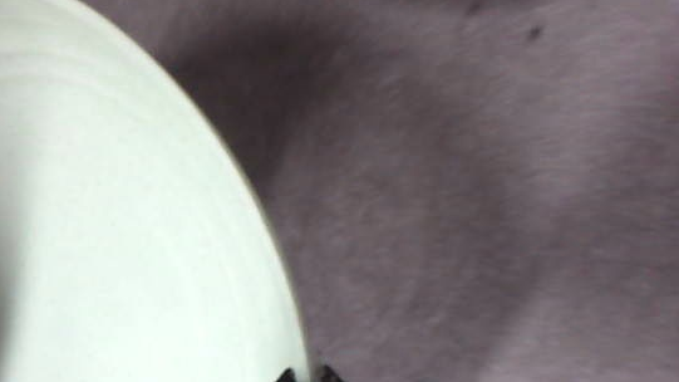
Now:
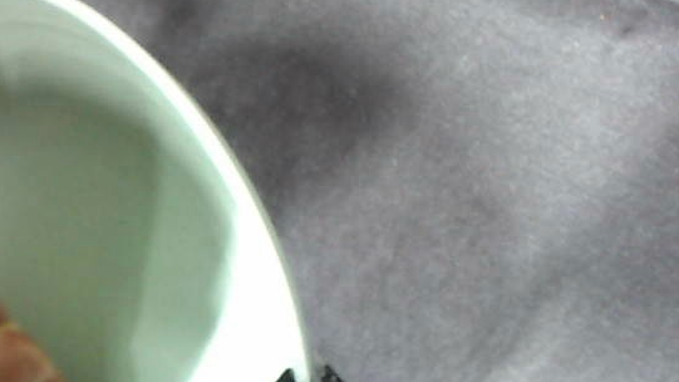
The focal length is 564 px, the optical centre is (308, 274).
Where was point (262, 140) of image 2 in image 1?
hidden
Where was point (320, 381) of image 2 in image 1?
on the gripper
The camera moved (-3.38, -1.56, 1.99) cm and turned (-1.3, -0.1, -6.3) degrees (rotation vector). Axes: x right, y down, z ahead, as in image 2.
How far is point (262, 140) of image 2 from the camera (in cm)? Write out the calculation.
Match in image 1: hidden, so can't triangulate
Depth by eye ~ 23.6 cm
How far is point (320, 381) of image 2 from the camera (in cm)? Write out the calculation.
Match in image 1: it moves with the camera, so can't triangulate
Depth by eye ~ 12.2 cm
